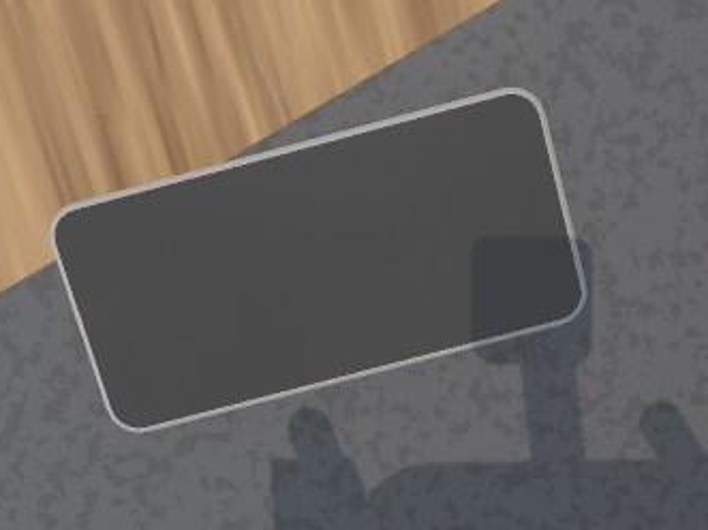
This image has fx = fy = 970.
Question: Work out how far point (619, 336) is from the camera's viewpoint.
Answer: 30.6 centimeters.

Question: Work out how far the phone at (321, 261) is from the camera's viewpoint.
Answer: 30.1 centimeters.

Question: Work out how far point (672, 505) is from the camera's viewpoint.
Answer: 31.4 centimeters.

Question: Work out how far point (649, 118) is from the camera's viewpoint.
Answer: 29.4 centimeters.

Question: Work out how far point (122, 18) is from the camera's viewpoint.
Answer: 30.2 centimeters.

